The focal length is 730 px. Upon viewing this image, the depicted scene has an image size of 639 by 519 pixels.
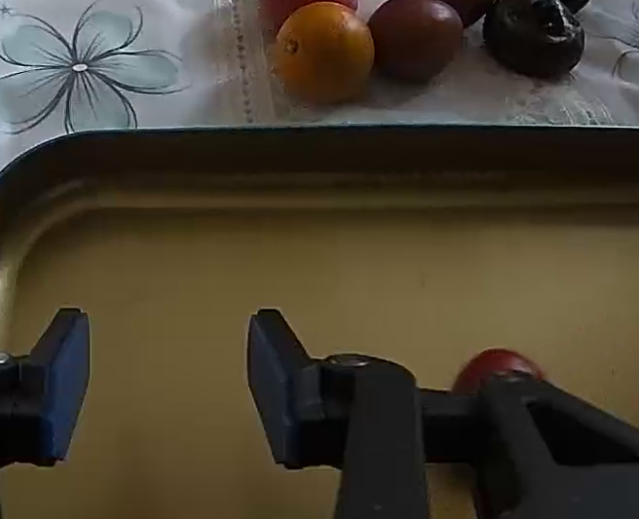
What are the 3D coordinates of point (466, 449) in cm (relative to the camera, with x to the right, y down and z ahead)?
(2.2, 2.8, 10.2)

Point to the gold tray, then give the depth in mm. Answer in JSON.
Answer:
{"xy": [357, 145], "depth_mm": 235}

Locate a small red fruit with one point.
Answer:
(500, 367)

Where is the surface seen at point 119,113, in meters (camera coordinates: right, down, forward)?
(-0.074, -0.054, 0.259)

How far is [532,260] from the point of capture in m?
0.252

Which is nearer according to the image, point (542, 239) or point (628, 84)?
point (542, 239)

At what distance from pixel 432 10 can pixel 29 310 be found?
19.0cm

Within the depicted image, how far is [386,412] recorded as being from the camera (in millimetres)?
93

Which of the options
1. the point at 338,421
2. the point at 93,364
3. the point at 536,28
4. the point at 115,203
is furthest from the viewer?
the point at 536,28

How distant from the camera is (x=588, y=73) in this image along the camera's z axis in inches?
11.72

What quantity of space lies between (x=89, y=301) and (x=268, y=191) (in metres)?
0.069

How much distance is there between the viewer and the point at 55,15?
0.277 m

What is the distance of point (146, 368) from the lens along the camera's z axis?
21.6cm

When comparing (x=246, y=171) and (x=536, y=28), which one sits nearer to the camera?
(x=246, y=171)

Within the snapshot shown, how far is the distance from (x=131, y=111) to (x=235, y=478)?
13.9cm

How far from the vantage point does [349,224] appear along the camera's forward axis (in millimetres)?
248

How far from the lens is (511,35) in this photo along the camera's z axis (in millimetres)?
288

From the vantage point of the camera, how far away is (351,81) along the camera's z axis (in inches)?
10.44

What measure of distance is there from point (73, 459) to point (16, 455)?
0.362ft
